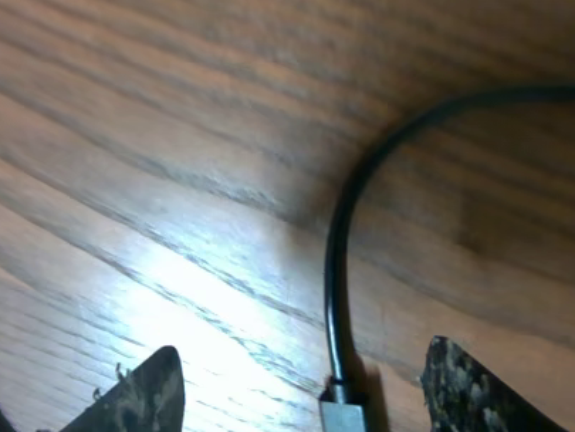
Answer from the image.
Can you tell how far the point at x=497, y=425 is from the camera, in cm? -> approx. 7.4 cm
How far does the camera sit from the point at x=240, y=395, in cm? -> approx. 14.6 cm
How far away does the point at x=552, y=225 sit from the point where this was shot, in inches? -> approx. 4.7 in
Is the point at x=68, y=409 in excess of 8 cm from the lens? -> yes
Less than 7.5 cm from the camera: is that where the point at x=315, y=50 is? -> no
